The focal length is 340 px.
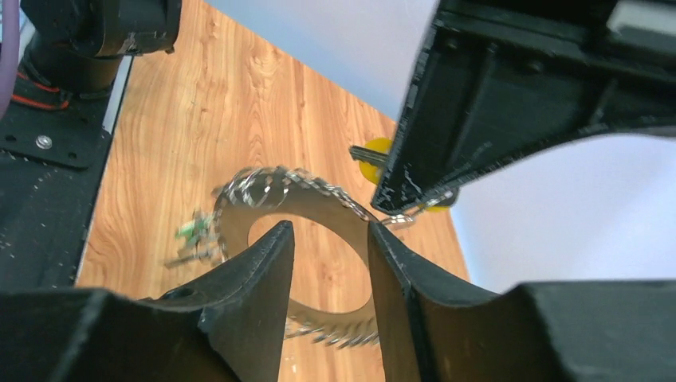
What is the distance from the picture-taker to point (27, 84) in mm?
295

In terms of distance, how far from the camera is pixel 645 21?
0.092 metres

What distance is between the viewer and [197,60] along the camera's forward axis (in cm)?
46.4

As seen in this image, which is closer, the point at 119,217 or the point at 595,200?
the point at 119,217

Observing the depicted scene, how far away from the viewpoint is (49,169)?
287 millimetres

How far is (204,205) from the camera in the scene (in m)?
0.377

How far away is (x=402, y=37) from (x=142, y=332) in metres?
0.742

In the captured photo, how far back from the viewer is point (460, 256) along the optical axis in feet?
2.519

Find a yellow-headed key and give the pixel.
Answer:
[373,146]

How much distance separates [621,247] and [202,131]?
721 millimetres

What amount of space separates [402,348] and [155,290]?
29.0 centimetres

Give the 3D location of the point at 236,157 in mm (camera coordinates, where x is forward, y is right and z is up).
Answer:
(440, -126, 41)

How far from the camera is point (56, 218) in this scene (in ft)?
0.904

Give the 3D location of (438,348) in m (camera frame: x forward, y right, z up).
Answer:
(0.057, 0.017, -0.027)

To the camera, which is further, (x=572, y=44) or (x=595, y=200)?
(x=595, y=200)

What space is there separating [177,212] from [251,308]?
312 millimetres

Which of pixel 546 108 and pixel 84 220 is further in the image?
pixel 84 220

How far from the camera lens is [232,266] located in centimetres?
9.4
